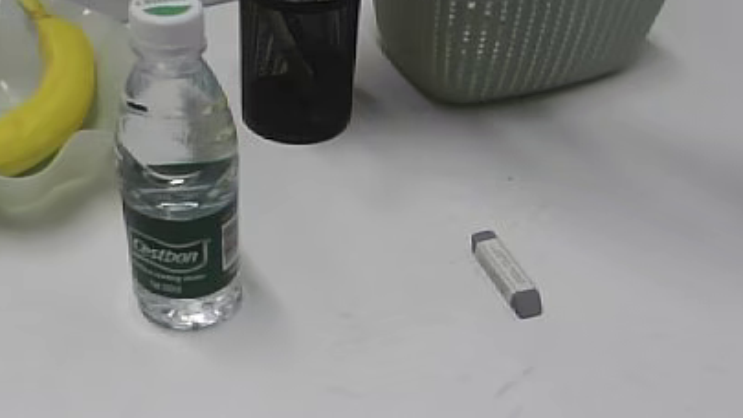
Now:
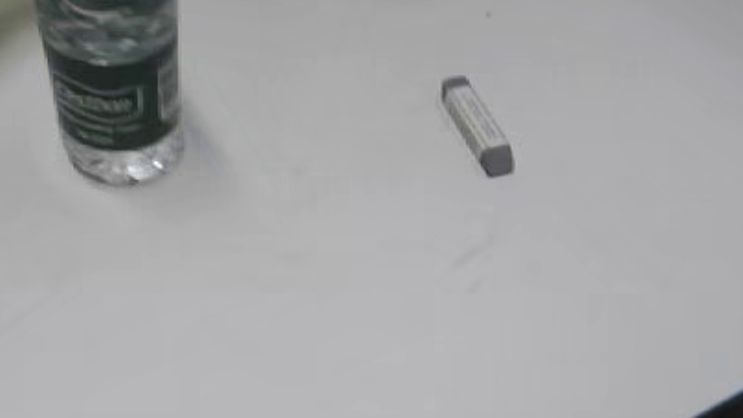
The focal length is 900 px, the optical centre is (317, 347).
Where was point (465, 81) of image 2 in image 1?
[492, 235]
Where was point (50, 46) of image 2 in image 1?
[130, 208]
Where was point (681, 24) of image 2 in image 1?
[691, 184]
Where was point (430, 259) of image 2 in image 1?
[469, 391]
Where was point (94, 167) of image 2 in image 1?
[163, 315]
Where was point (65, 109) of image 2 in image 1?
[140, 262]
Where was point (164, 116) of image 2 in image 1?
[225, 267]
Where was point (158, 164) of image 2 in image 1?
[218, 312]
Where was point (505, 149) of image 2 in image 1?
[533, 293]
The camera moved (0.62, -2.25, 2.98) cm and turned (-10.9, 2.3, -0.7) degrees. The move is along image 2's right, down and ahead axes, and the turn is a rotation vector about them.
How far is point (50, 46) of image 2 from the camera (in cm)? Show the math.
Same point in image 1: (130, 208)
Lens distortion: small
With the camera's turn undone = (130, 208) rotated by (10.9, -2.3, 0.7) degrees = (84, 20)
Disparity in x = 84 - 50 = 34 px
Pixels from centre = 84 - 317 = -233 px
Depth = (focal length · move right - pixels from centre · move ahead) / disparity = (900 · 0.62 - (-233) · 2.98) / 34 = (558 - (-694.34)) / 34 = 1252.34 / 34 = 36.8 cm
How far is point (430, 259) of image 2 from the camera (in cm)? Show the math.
Same point in image 1: (469, 391)
Lens distortion: small
With the camera's turn undone = (469, 391) rotated by (10.9, -2.3, 0.7) degrees = (434, 221)
Disparity in y = 221 - 259 = -38 px
Pixels from centre = 221 - 347 = -126 px
Depth = (focal length · move down - pixels from centre · move ahead) / disparity = (900 · (-2.25) - (-126) · 2.98) / (-38) = (-2025 - (-375.48)) / (-38) = -1649.52 / (-38) = 43.4 cm
